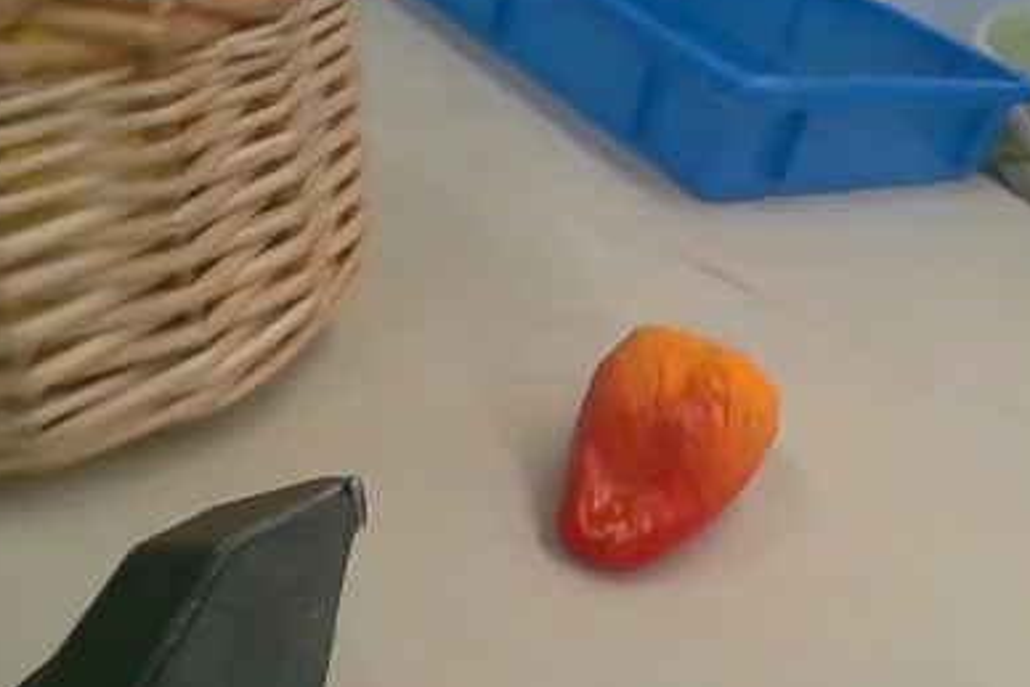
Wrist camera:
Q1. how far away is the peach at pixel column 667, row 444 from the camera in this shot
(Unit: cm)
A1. 25.4 cm

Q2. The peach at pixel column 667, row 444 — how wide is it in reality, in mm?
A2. 44 mm

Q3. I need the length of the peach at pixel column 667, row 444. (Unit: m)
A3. 0.062 m

